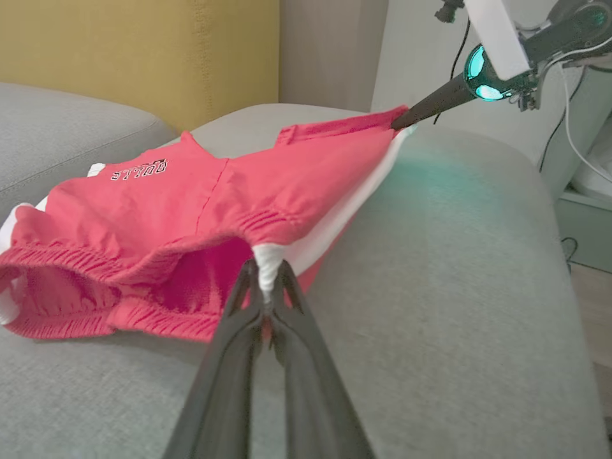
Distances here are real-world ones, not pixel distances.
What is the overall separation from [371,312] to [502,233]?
0.163 metres

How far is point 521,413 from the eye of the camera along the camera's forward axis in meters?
0.172

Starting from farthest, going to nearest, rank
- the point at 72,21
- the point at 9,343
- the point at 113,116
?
the point at 72,21 > the point at 113,116 > the point at 9,343

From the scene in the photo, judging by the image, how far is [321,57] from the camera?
0.778 m

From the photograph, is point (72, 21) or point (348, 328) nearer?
point (348, 328)

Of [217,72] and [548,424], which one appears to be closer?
[548,424]

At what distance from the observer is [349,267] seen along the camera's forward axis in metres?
0.233

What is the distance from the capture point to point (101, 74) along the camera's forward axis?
27.95 inches

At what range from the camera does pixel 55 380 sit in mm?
147

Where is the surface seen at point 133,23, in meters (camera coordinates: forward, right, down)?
(0.598, -0.348, -0.420)

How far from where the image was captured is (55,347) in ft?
0.531

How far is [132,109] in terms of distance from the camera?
0.642m

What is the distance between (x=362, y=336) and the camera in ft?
0.619

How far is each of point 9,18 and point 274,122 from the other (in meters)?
0.930

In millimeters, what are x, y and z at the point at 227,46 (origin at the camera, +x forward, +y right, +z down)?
(599, -153, -356)

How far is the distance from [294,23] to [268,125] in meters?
0.414

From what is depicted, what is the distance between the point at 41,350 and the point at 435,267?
0.269 m

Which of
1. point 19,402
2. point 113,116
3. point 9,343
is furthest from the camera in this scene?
point 113,116

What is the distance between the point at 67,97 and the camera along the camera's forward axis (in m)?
0.687

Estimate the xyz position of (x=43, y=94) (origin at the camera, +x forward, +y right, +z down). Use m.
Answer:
(0.704, -0.660, -0.344)

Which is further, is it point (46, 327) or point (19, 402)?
point (46, 327)

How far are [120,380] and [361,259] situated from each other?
176 millimetres

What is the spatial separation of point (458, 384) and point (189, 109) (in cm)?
67.8
